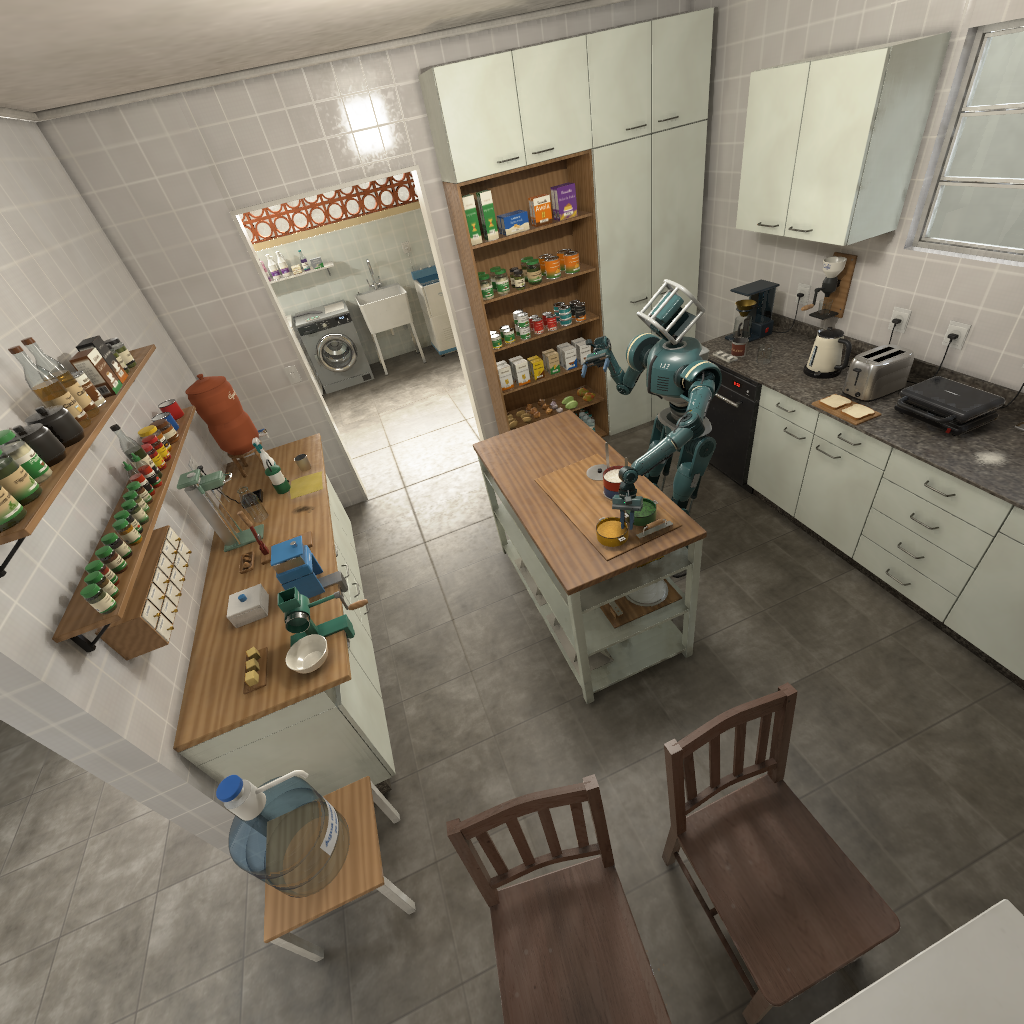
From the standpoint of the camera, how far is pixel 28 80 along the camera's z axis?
176.0 centimetres

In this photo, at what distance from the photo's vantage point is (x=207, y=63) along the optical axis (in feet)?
7.077

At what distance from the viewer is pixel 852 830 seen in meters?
1.850

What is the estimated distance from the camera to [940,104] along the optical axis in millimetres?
2064

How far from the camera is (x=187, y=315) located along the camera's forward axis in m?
2.984

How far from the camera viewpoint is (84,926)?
2065mm

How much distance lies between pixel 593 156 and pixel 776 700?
3107 millimetres

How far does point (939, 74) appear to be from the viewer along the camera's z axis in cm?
202.8

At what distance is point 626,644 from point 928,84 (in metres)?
2.740

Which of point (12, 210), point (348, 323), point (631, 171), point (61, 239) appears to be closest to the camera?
point (12, 210)

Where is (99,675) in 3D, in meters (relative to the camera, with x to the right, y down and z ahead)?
(-1.210, 0.480, 1.447)

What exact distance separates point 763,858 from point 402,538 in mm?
2801

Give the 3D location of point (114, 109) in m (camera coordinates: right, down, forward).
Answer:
(-1.951, -1.975, 2.421)

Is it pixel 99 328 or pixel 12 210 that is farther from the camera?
pixel 99 328

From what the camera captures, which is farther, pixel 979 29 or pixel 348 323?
pixel 348 323

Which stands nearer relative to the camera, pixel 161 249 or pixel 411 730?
pixel 411 730

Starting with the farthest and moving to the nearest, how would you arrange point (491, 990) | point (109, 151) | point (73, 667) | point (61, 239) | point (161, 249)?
point (161, 249) → point (109, 151) → point (61, 239) → point (491, 990) → point (73, 667)

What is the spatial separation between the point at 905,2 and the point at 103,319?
12.270 ft

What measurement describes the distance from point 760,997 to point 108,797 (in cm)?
294.6

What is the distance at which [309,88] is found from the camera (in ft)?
8.605

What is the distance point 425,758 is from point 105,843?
1543 mm

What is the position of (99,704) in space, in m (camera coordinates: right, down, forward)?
(-1.176, 0.549, 1.407)

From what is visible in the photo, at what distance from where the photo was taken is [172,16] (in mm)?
1438
